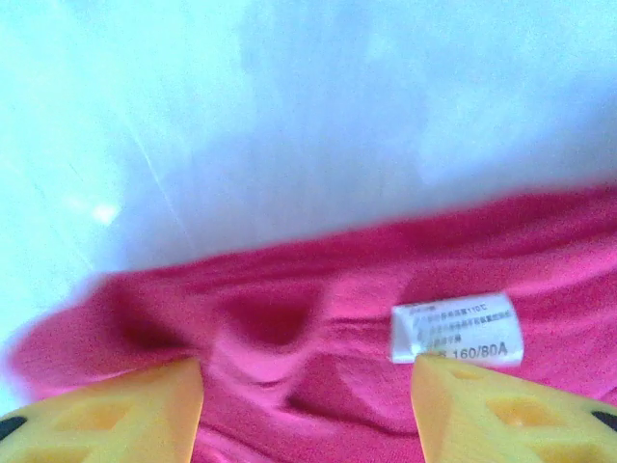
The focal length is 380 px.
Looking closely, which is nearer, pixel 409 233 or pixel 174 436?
pixel 174 436

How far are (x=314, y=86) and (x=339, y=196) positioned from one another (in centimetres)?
2.9

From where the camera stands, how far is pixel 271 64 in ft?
0.296

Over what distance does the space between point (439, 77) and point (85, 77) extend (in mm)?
86

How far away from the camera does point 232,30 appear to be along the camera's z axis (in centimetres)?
8.7

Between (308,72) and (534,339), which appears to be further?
(534,339)

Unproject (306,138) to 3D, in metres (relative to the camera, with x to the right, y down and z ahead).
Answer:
(0.001, -0.024, 0.097)

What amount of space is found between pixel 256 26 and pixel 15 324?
117mm

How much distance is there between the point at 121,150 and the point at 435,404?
0.316 ft

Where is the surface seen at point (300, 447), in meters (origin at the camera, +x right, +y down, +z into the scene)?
(-0.001, 0.078, 0.137)

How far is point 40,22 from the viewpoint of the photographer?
86 millimetres

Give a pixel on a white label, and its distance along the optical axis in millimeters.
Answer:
[456,328], 104 millimeters

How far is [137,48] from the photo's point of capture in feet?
0.291

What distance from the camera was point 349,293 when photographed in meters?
0.105

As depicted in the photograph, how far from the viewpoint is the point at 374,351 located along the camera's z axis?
0.115m

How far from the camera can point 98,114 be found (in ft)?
0.310

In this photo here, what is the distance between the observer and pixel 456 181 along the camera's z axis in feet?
0.336

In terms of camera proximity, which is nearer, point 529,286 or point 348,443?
point 529,286
